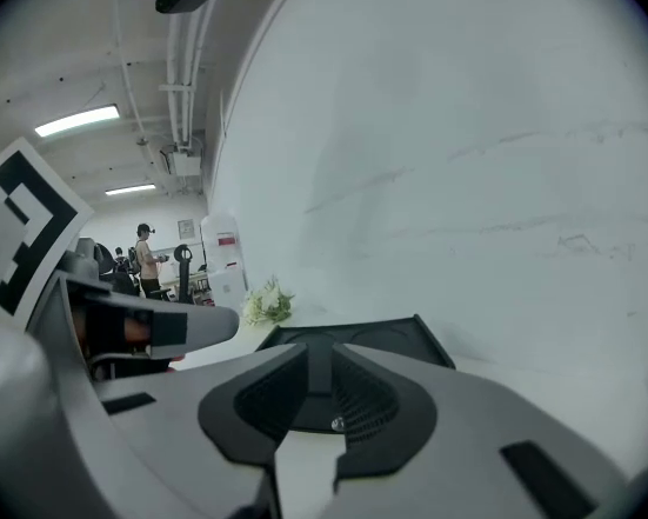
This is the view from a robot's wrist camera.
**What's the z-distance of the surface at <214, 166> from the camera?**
Maybe 83.8 in.

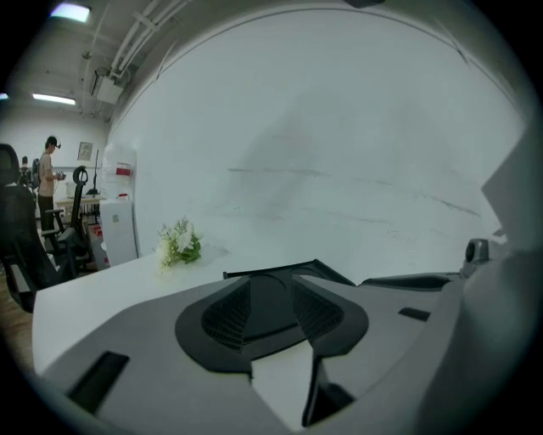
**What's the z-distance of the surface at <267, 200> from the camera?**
Maybe 15.3 in.

